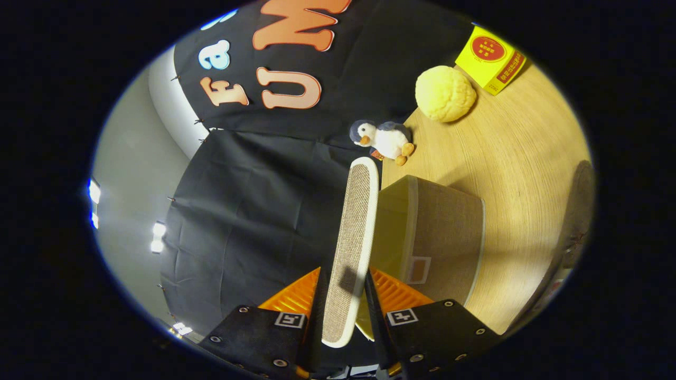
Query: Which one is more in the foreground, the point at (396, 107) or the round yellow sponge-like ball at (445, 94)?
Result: The round yellow sponge-like ball at (445, 94).
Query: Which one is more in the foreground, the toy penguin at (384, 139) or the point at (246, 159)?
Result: The toy penguin at (384, 139).
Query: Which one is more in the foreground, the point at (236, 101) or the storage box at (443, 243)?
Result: The storage box at (443, 243).
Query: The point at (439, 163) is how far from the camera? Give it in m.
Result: Around 0.381 metres.
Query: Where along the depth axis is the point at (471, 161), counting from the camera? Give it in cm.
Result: Around 27.4 centimetres.
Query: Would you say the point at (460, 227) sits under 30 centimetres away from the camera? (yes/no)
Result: Yes.
